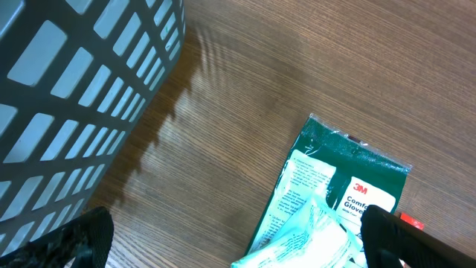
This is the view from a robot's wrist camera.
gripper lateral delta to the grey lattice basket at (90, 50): 7 cm to the left
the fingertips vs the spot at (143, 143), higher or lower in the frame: lower
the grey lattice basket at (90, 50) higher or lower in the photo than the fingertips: higher
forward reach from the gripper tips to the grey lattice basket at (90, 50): 6 cm
